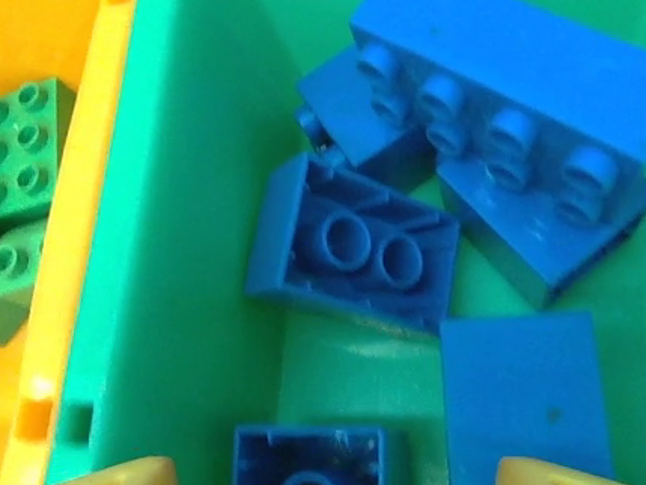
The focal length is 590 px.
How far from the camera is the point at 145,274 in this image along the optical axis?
10.5cm

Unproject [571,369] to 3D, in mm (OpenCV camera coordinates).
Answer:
(51, 26, 118)

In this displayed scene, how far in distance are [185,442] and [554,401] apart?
7.4 cm

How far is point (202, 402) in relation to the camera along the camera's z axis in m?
0.121

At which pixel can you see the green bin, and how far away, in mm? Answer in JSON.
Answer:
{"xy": [198, 77], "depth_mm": 123}

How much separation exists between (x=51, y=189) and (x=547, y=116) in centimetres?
14.8

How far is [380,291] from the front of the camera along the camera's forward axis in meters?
0.143

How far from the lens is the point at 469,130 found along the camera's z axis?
0.127m

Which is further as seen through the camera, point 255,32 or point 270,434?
point 255,32

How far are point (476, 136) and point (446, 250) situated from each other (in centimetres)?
3.4

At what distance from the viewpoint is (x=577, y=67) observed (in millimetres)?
104

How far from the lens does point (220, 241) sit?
5.09 inches

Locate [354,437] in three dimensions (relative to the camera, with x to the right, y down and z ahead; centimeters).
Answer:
(0.6, 3.9, 11.7)

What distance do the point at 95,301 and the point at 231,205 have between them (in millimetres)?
41

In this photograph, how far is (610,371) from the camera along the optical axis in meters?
0.143

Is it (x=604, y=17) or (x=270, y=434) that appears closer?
(x=270, y=434)

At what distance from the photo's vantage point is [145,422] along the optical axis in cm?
10.3

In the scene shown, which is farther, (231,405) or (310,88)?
(310,88)
